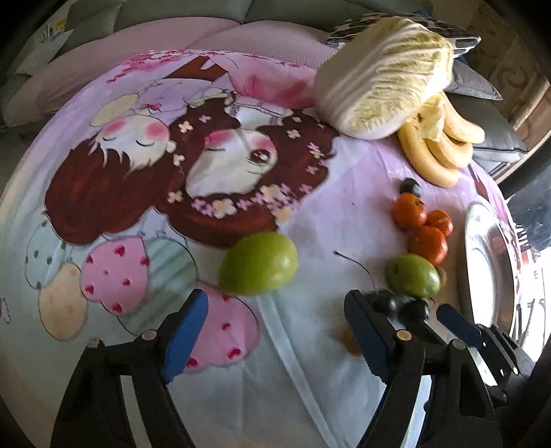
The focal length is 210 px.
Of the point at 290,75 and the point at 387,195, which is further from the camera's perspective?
the point at 290,75

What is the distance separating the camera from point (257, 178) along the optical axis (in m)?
0.17

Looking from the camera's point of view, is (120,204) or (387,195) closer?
(120,204)

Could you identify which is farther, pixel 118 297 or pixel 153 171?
pixel 153 171

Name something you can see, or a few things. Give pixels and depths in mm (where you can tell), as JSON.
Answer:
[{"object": "small brown fruit", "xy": [348, 339], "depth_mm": 137}, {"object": "steel dish", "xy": [489, 276]}, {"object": "cartoon-print cloth", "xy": [138, 172], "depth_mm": 152}, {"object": "round green fruit", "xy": [258, 264], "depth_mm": 119}]

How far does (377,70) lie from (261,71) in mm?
201

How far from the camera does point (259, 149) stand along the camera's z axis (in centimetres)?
18.7

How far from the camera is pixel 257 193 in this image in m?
0.17

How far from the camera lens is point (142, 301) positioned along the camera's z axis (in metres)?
0.12

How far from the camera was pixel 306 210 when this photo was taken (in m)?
0.17

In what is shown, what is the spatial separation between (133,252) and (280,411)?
0.15 meters

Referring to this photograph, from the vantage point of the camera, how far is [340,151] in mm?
207

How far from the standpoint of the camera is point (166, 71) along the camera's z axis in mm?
213

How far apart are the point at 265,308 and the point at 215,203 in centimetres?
8.8

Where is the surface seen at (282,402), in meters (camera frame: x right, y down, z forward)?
(0.005, 0.113, 0.112)

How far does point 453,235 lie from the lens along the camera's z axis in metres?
0.21

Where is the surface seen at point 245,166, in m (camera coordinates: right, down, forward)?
(-0.025, -0.062, 0.177)

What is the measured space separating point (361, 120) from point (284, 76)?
164 mm
